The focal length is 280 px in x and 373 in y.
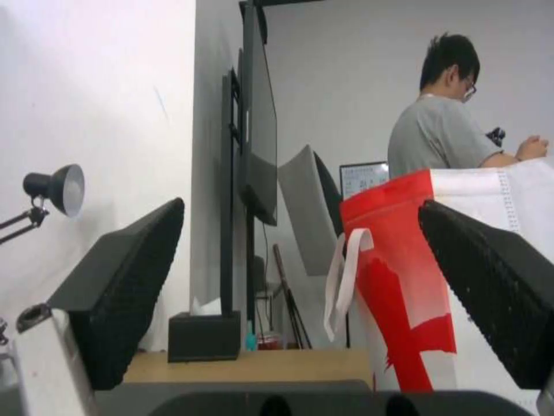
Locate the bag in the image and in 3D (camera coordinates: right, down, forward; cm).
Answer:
[404, 278], at (14.1, 5.8, 31.5)

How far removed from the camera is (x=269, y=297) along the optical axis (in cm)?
203.8

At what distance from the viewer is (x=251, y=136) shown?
0.957 metres

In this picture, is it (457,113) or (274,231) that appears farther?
(274,231)

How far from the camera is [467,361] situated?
284 mm

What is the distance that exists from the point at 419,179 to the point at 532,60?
356.3 centimetres

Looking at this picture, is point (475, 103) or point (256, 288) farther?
point (475, 103)

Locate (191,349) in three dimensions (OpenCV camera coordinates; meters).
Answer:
(-0.255, 0.306, 0.809)

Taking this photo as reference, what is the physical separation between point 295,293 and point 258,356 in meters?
2.188

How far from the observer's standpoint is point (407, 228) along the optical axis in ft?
1.025

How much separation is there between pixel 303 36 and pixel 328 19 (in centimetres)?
30.9

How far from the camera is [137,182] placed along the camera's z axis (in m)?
1.006

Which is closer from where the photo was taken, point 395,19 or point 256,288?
point 256,288

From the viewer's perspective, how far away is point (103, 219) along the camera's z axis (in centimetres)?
100.1

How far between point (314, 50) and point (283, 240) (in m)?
1.657

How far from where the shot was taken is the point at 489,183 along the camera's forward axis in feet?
1.010

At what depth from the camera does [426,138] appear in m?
1.053

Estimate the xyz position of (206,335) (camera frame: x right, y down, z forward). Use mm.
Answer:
(-212, 275, 812)
